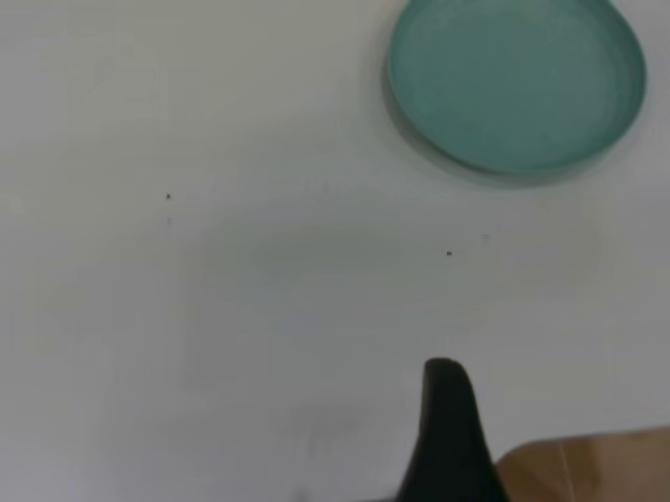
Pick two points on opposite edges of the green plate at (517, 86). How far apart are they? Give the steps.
Real size ≈ 19.3 cm
Edge pixels: (392, 87), (644, 87)
Apparent size = 644 - 392 = 252 px
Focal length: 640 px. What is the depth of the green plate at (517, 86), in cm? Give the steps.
Distance = focal length · real size / apparent size = 640 · 19.3 / 252 = 49.0 cm
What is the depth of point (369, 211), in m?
0.476
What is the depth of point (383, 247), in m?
0.466
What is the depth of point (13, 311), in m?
0.445
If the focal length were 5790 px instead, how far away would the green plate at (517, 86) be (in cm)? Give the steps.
Distance = focal length · real size / apparent size = 5790 · 19.3 / 252 = 443.4 cm
